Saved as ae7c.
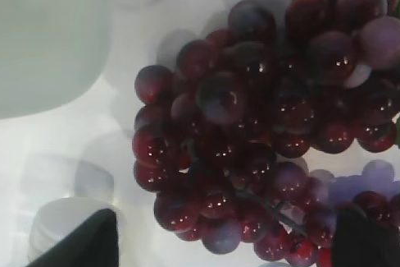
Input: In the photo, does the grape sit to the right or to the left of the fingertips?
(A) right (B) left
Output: A
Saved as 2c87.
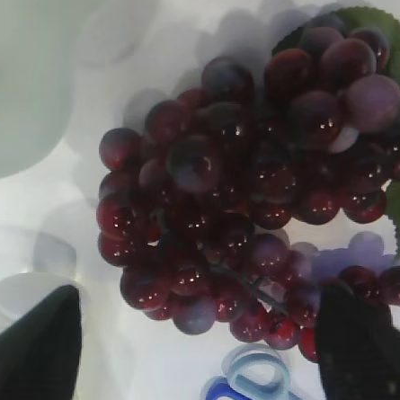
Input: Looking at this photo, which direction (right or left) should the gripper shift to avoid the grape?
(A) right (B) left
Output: B
